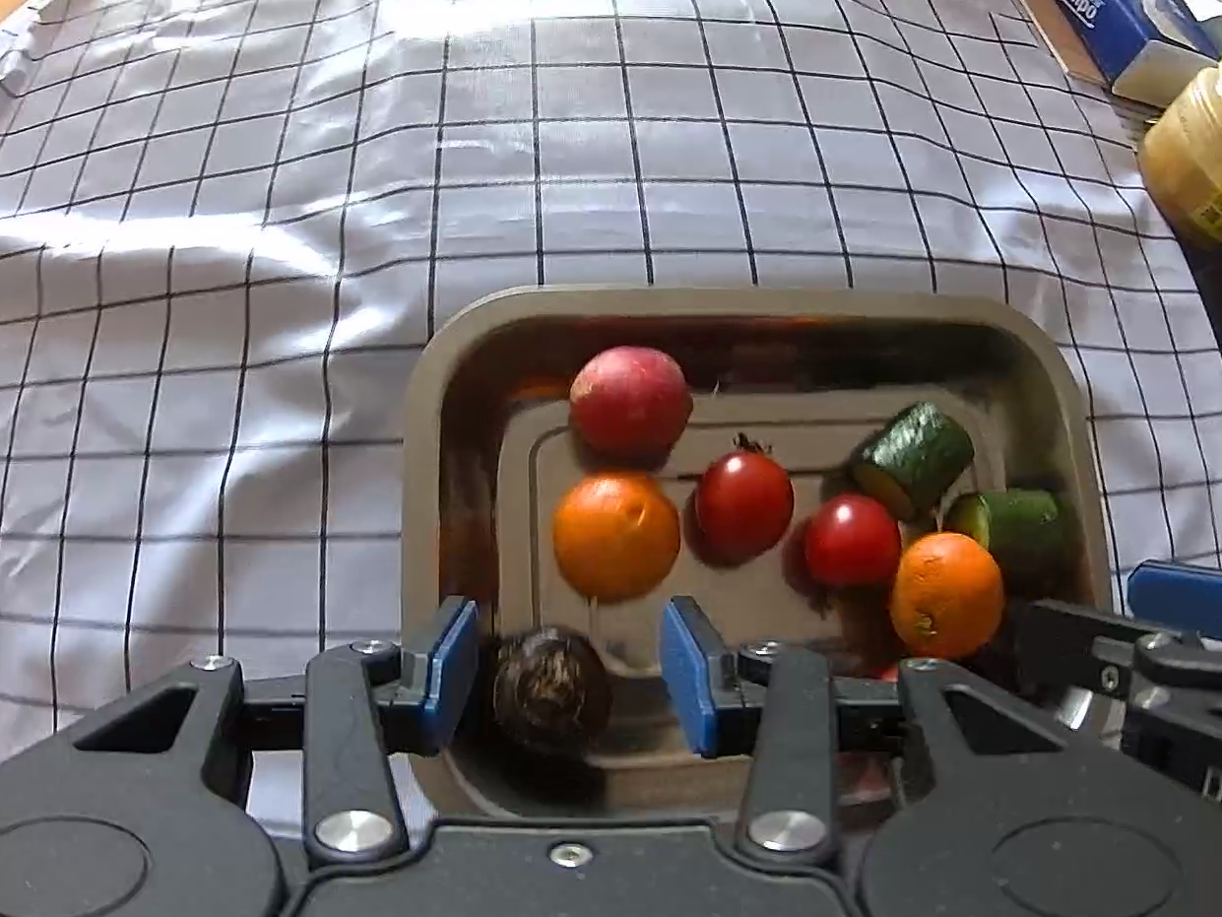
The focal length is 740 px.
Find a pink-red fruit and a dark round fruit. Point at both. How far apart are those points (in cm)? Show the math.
Pink-red fruit: at (629, 402), depth ≈ 23.7 cm
Dark round fruit: at (550, 690), depth ≈ 21.8 cm
Gap across the image ≈ 9.3 cm
Depth gap = 23.7 - 21.8 = 1.9 cm
Straight-line distance = sqrt(gap across the image^2 + depth gap^2) = sqrt(9.3^2 + 1.9^2) = 9.5 cm
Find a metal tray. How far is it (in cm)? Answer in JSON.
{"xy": [1061, 412], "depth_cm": 24.5}
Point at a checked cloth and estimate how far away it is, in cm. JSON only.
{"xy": [273, 195], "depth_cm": 30.0}
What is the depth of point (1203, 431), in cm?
27.7
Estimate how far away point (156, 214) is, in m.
0.298
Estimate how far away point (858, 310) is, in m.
0.252
